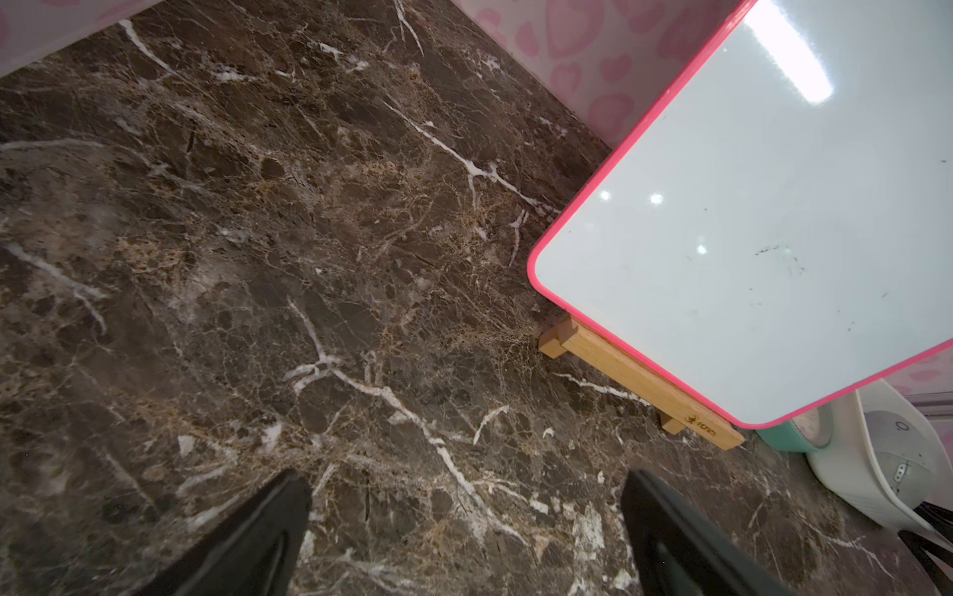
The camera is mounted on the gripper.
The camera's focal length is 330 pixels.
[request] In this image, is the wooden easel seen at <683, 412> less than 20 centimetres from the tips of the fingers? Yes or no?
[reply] No
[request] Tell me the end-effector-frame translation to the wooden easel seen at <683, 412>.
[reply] 17.8 centimetres right; 11.4 centimetres down; 14.0 centimetres forward
